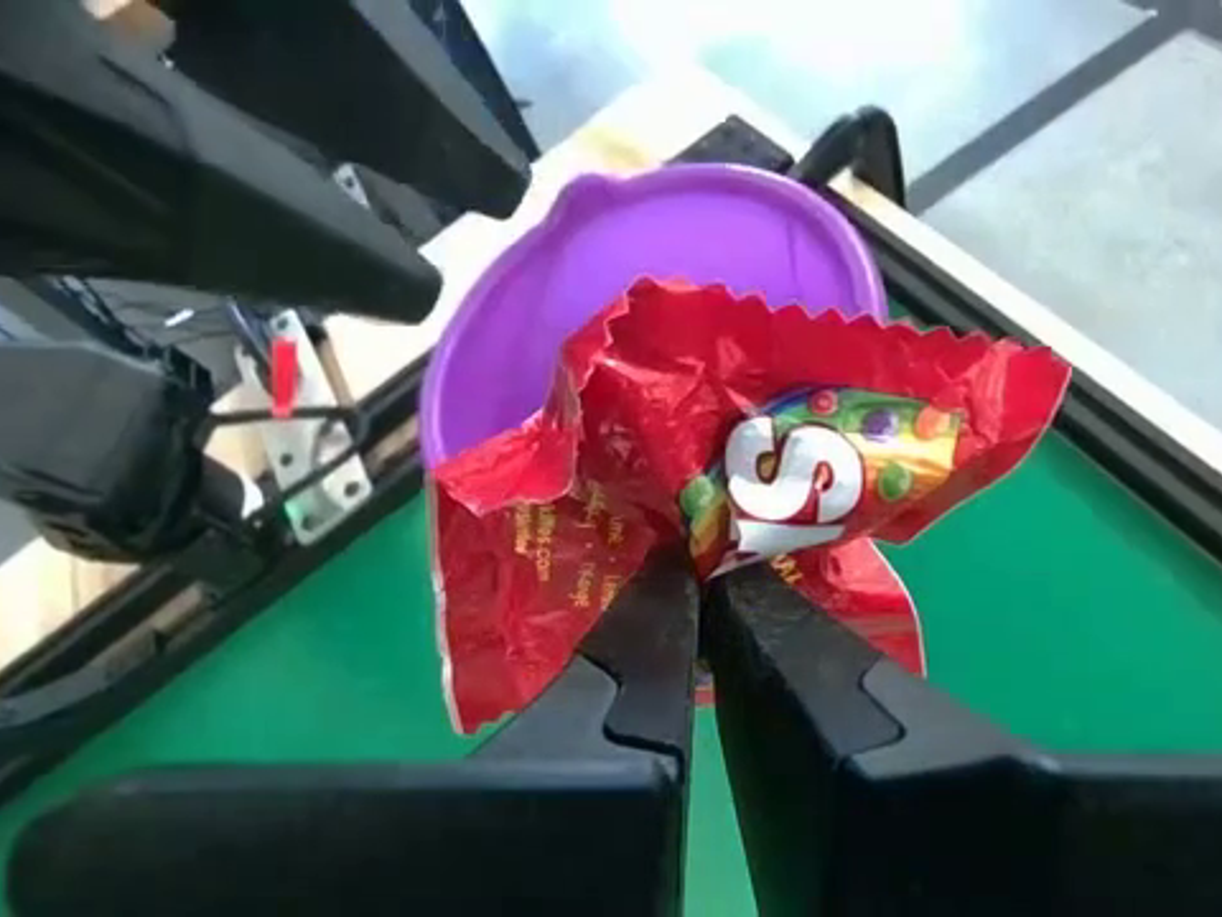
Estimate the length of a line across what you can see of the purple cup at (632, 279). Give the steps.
Actual size ≈ 15.5 cm
Opposite edges: (437, 344), (836, 212)
Size in the image = √((836 − 437)² + (344 − 212)²) = 420 px
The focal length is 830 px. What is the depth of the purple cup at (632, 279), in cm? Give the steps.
Distance from the camera = focal length × actual size ÷ size in the image = 830 × 15.5 ÷ 420 = 30.6 cm
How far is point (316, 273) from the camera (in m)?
0.12
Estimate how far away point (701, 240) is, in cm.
33.4
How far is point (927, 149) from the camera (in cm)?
158.5
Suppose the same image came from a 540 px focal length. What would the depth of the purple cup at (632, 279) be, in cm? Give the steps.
Distance from the camera = focal length × actual size ÷ size in the image = 540 × 15.5 ÷ 420 = 19.9 cm
